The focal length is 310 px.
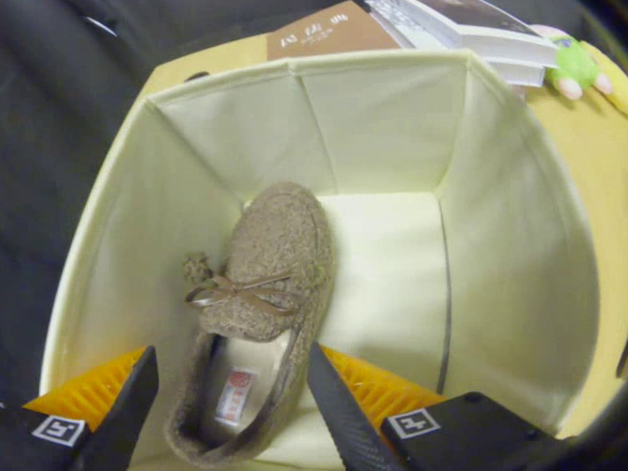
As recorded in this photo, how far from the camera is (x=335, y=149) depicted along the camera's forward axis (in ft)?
0.677

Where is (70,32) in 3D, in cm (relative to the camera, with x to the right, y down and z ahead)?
(-49.6, -55.0, 36.8)

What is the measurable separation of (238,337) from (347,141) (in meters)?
0.159

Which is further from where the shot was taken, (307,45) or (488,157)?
(307,45)

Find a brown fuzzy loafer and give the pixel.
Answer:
(258, 298)

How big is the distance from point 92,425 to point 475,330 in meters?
0.196

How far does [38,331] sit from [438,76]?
73.5 centimetres

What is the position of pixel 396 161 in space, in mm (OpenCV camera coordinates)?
(62, -60, 214)

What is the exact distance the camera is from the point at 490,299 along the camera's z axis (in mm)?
149

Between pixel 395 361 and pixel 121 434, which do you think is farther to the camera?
pixel 395 361

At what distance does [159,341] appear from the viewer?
16.2 cm

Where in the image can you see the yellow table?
(620, 159)

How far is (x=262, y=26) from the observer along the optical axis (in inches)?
21.69

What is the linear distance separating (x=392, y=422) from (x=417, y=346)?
0.155 meters

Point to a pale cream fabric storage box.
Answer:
(499, 263)

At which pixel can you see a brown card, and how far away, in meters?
[327,31], 0.324 meters

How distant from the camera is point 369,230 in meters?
0.255

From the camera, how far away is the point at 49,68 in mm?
374

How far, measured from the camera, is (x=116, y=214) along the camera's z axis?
0.444ft

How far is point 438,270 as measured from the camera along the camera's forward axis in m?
0.231

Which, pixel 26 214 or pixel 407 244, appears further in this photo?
pixel 26 214
